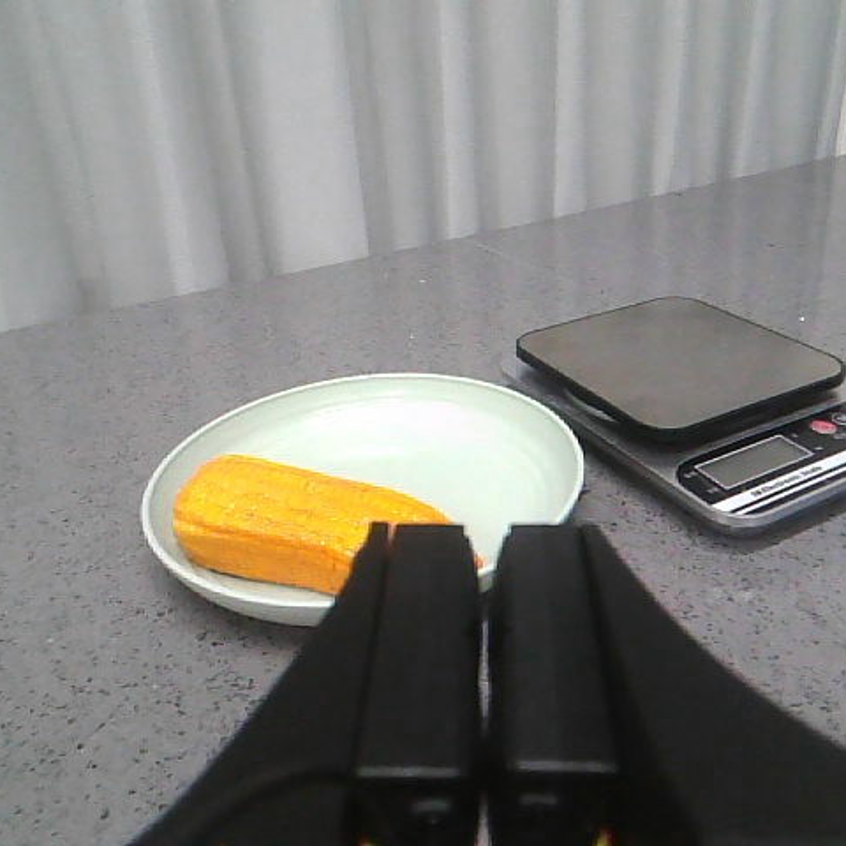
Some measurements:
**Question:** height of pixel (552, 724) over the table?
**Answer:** 16.7 cm

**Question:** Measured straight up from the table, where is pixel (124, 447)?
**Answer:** 0.0 cm

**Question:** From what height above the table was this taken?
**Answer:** 23.0 cm

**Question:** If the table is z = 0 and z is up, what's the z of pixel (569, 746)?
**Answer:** 16.7 cm

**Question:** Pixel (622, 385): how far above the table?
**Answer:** 3.6 cm

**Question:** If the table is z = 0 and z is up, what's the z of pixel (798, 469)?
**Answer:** 2.1 cm

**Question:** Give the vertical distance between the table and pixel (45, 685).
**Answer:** 0.0 cm

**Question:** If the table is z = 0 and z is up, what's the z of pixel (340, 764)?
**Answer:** 17.3 cm

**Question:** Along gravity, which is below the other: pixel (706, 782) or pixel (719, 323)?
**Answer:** Pixel (719, 323)

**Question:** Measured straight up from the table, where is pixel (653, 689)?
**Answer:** 17.2 cm

